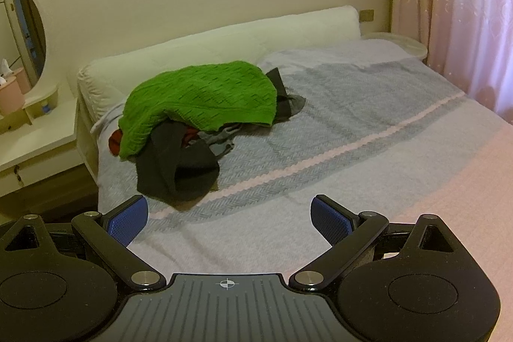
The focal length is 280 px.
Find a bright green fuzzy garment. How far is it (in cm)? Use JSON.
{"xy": [207, 97], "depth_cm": 72.0}
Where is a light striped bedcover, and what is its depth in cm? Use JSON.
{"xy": [386, 137], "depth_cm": 79.4}
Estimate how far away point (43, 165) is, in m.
0.787
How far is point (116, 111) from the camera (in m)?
0.864
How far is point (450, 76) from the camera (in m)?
1.215
